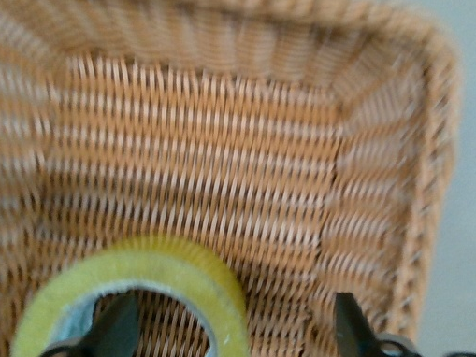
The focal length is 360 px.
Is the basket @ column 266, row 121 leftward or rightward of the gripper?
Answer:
right
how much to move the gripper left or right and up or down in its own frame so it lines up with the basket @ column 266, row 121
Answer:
16 mm to the right / 83 mm up
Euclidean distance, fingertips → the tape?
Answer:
33 mm
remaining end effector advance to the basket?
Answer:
66 mm
